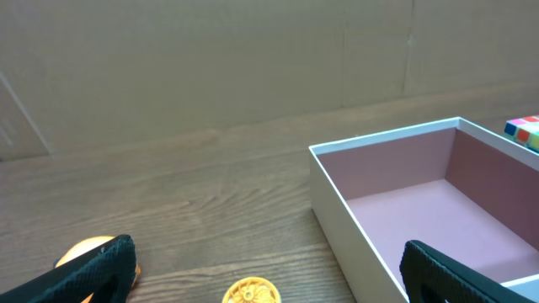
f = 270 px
the yellow disc near (253, 289) lateral side	left
the yellow disc near (253, 289) z distance from camera (metres)	0.239
tool-frame up/down offset to the yellow disc near (253, 289) (metres)	0.142 down
viewer distance to the multicoloured cube (metres)	0.355
the multicoloured cube offset left or right (metres)	0.329 right
